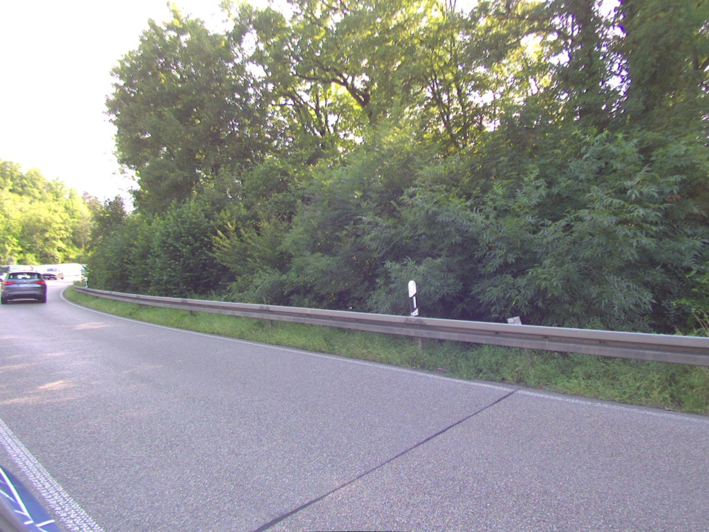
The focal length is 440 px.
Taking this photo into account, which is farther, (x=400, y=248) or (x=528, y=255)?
(x=400, y=248)

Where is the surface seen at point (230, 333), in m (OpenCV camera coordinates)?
(-2.86, 1.50, 10.23)

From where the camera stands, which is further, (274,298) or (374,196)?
(274,298)

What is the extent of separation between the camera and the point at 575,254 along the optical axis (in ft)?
21.5

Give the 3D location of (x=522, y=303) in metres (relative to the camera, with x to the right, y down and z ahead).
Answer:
(2.53, 0.54, 6.63)

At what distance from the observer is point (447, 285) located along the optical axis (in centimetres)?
742

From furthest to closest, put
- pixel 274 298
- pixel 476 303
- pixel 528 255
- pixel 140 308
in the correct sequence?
1. pixel 140 308
2. pixel 274 298
3. pixel 476 303
4. pixel 528 255

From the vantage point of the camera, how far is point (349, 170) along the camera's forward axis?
12.3 m

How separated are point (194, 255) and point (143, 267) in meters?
4.41

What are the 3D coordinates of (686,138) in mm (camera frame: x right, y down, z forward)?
(5628, -2093, 7431)

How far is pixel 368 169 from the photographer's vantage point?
1142 centimetres

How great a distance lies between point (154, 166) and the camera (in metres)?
24.9

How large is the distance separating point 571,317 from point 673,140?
4.53 metres

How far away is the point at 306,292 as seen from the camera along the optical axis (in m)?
13.1

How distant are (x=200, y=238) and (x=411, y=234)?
34.2ft

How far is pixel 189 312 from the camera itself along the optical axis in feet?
41.3

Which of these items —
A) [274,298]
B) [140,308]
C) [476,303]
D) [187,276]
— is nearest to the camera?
[476,303]

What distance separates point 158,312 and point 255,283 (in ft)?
10.4

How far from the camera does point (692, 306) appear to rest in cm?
697

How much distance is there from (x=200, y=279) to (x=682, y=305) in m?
15.2

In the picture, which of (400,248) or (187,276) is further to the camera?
(187,276)

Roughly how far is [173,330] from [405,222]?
6.75 meters

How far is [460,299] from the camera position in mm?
7754
